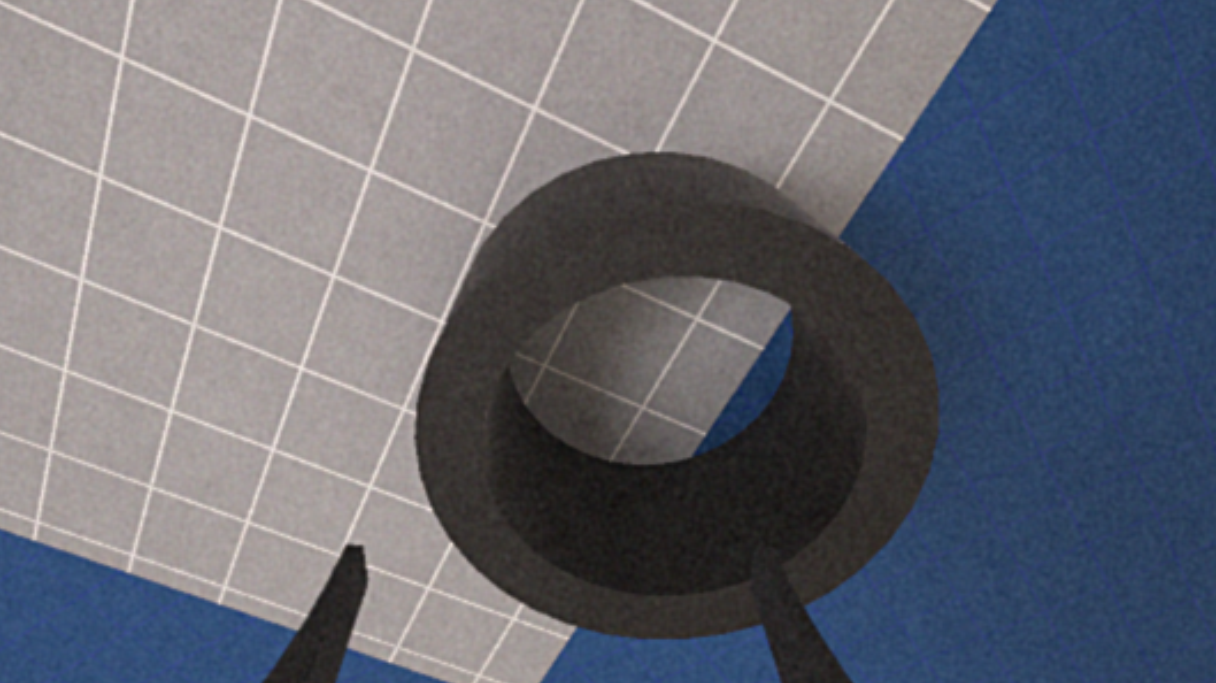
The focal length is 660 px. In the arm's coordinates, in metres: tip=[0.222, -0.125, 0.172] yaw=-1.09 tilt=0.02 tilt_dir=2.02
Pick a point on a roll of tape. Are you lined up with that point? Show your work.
Roll of tape: at (720, 500)
Where the gripper would land: (566, 353)
Offset right in the image: about 0.040 m
Offset up in the image: about -0.031 m
Image right, in the arm's axes = (cos(yaw), sin(yaw)) = (cos(-1.09), sin(-1.09)) = (0.462, -0.887)
Image up, in the arm's axes = (-sin(yaw), cos(yaw)) = (0.887, 0.462)
Move = offset right * image right + offset up * image up = 0.040 * (0.462, -0.887) + (-0.031) * (0.887, 0.462) = (-0.009, -0.050) m
New position = tip + move = (0.222, -0.125) + (-0.009, -0.050) = (0.213, -0.175) m
Distance to move = sqrt((-0.009)^2 + (-0.050)^2) = 0.051 m
Lined up (within 0.02 m)? 0.051 >= 0.02, so no
